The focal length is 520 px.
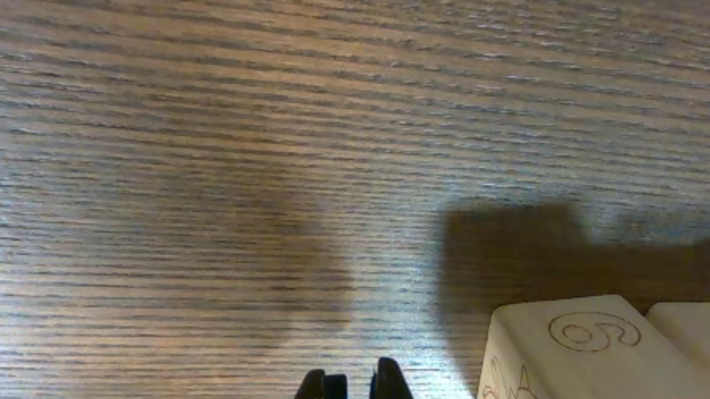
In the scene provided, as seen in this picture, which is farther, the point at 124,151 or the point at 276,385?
the point at 276,385

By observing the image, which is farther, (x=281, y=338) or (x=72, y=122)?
(x=281, y=338)

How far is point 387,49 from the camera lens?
82 millimetres

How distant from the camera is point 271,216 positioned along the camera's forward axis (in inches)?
3.59

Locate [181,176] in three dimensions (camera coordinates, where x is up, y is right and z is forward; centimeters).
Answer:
(0.4, -2.9, 8.5)

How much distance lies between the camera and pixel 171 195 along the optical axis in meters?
0.09

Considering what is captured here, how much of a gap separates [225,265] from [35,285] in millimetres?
34

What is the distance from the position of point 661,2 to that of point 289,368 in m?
0.10

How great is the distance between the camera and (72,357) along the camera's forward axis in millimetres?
97

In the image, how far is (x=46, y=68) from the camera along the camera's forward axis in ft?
0.25

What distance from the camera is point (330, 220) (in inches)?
3.68

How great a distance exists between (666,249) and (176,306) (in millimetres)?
101

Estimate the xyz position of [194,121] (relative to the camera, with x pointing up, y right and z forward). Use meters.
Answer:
(0.013, -0.026, 0.082)

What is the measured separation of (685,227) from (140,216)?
107 mm

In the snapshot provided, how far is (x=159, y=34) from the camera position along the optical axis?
76 millimetres

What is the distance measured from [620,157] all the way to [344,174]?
0.05 m

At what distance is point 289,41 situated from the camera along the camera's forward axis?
0.08m

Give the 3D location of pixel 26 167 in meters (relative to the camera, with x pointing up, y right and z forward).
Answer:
(0.005, -0.053, 0.080)

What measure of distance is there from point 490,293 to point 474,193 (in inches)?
0.95

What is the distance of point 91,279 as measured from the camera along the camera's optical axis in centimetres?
9.1
